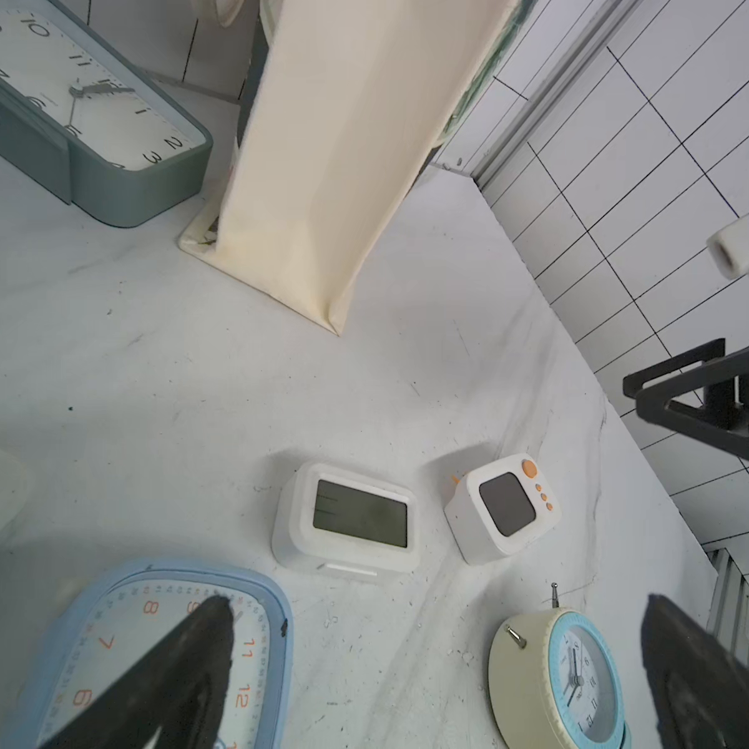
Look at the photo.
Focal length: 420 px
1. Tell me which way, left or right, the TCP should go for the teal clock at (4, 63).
Left
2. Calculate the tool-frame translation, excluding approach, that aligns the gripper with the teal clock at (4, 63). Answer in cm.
Left 25cm / up 13cm
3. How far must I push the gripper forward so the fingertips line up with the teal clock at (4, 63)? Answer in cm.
About 23cm
